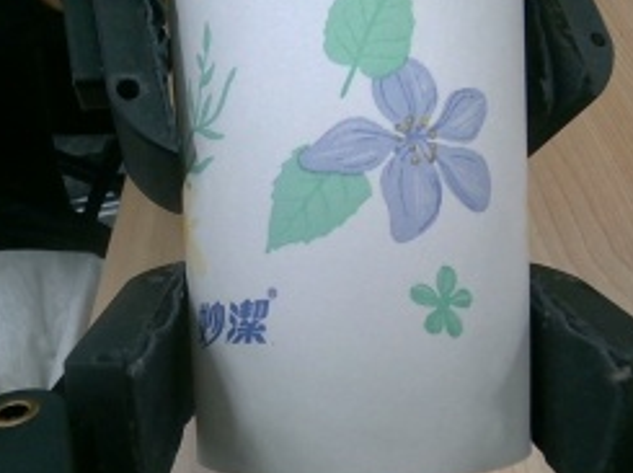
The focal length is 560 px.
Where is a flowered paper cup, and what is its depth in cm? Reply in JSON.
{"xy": [352, 78], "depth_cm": 7.3}
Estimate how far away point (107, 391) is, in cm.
6.6
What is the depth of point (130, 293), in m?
0.087
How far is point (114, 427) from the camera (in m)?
0.067
